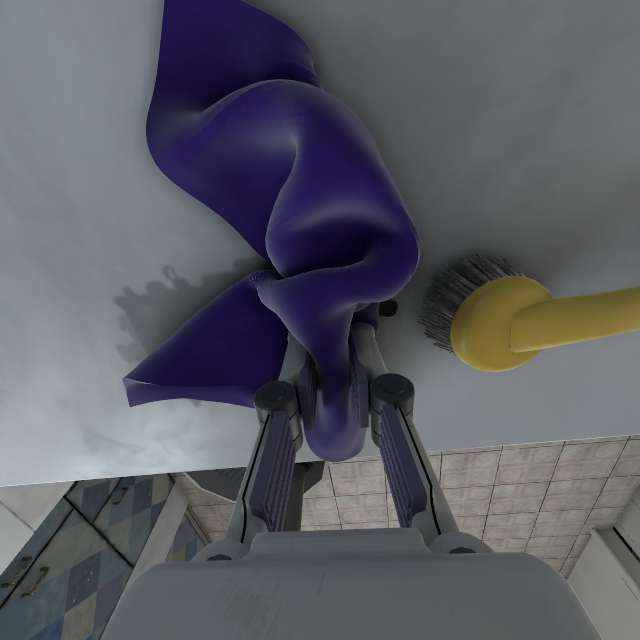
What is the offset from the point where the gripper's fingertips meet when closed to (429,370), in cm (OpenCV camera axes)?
(5.8, 0.9, 3.2)

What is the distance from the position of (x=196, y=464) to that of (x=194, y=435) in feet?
0.103

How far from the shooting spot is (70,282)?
0.145 m

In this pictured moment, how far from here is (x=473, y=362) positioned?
4.69 inches

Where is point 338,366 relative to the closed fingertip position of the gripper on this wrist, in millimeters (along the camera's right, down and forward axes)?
(1, -2, -24)

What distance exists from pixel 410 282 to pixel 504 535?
2.270 meters

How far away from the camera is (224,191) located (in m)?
0.113

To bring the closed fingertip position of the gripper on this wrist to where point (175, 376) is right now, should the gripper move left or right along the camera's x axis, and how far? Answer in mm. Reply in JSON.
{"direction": "left", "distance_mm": 73}

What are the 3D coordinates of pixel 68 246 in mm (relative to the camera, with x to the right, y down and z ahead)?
(-119, -35, 136)

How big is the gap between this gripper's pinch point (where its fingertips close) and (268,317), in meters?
0.038

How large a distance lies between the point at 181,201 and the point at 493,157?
0.432 ft

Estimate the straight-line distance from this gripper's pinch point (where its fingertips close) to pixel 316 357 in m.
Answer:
0.028

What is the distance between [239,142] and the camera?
0.318 ft

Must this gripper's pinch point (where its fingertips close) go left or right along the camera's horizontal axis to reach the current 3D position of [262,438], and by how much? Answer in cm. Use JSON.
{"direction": "left", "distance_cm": 2.3}

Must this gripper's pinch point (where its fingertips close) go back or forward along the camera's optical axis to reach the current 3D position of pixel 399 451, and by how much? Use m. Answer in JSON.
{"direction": "back", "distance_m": 0.057}

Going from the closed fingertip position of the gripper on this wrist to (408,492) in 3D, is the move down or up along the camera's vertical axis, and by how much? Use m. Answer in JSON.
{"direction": "down", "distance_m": 0.022}

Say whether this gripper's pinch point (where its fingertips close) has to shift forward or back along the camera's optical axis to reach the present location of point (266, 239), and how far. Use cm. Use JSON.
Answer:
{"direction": "back", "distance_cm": 2.9}

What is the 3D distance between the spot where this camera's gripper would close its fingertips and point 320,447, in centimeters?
4.0

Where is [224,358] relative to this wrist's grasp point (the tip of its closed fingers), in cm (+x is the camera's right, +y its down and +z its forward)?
(-5.2, -0.1, 0.4)

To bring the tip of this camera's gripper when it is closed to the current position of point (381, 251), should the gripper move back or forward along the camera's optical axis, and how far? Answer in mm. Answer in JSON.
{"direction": "back", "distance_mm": 37}
